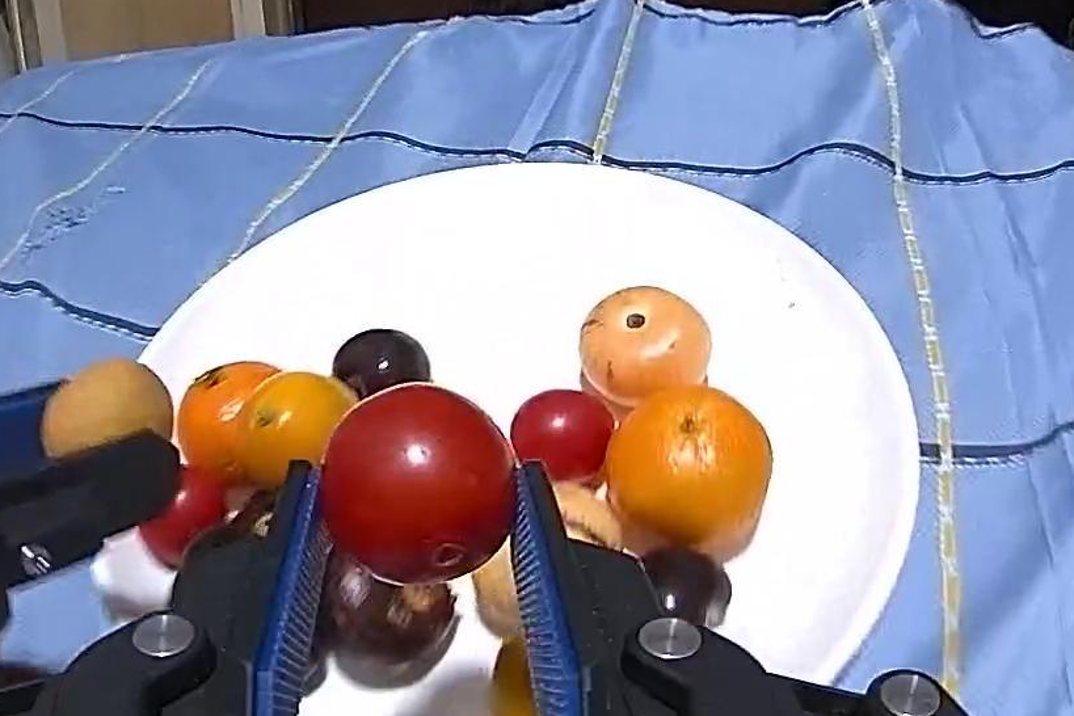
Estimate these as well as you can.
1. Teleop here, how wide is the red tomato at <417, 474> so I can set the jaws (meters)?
0.028 m
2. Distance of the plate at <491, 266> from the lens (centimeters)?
32.7 cm
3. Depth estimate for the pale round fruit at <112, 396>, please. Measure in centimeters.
14.8 cm
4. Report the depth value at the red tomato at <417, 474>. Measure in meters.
0.110 m
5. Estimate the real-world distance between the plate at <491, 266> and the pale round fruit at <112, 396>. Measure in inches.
7.9 in
